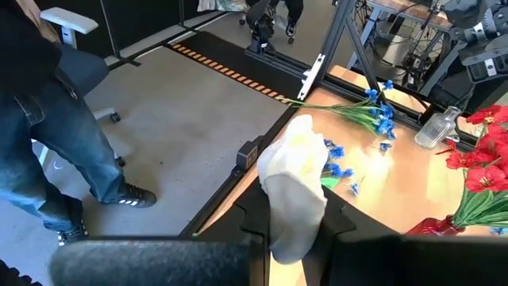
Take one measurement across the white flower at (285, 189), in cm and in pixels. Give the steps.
Real span ≈ 1.9 cm
Edge pixels: (262, 189), (322, 189)
Span in pixels = 322 − 262 = 60 px
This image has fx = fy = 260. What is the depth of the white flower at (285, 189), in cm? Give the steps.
Depth = focal length × real span ÷ span in pixels = 260 × 1.9 ÷ 60 = 8.2 cm
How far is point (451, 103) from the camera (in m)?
0.66
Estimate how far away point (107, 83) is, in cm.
205.5
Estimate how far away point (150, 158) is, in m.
1.61
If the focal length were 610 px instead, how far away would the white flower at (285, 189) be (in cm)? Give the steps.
Depth = focal length × real span ÷ span in pixels = 610 × 1.9 ÷ 60 = 19.3 cm
